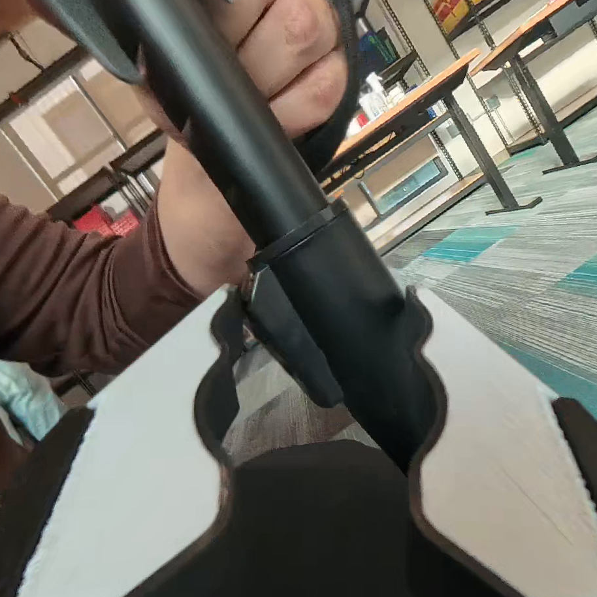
Which one is closer up, the point at (x=68, y=74) or the point at (x=220, y=336)? Answer in a sentence.

Depth-wise, of the point at (x=68, y=74) and the point at (x=220, y=336), the nearer is the point at (x=220, y=336).

What's the extra depth of the point at (x=537, y=251) beyond the point at (x=362, y=452) in centimetres? A rough figure will do. Answer in a sentence.

The point at (x=537, y=251) sits deeper in the scene than the point at (x=362, y=452), by 164 centimeters.

What's the camera depth reading for the point at (x=36, y=262) in centimetres? A rough figure will do. Answer in a sentence.

Seen from the camera, the point at (x=36, y=262) lies at a depth of 40 centimeters.

distance from camera to the point at (x=10, y=380) in centimetres? A rough figure will do. Answer in a sentence.

From the lens, the point at (x=10, y=380) is about 163 centimeters away.

